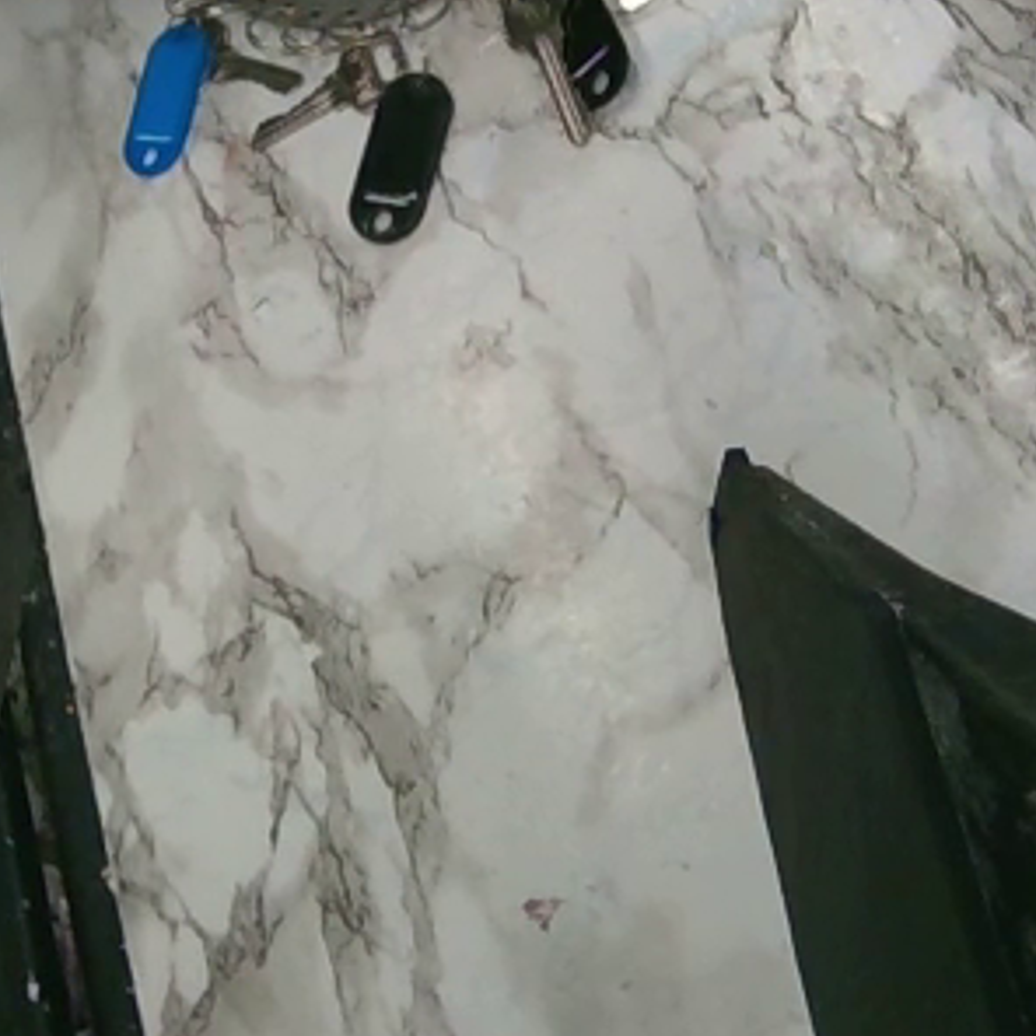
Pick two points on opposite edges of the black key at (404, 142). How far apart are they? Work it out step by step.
Actual span ~ 4.8 cm
Opposite edges: (377, 244), (423, 75)
Apparent span = sqrt((423 - 377)**2 + (244 - 75)**2) = 175 px
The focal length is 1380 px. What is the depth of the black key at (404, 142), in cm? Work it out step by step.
Depth = focal length * actual span / apparent span = 1380 * 4.8 / 175 = 37.9 cm
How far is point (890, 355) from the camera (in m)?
0.299
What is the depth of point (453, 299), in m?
0.352
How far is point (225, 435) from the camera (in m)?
0.371
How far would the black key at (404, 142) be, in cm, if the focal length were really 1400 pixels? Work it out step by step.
Depth = focal length * actual span / apparent span = 1400 * 4.8 / 175 = 38.4 cm
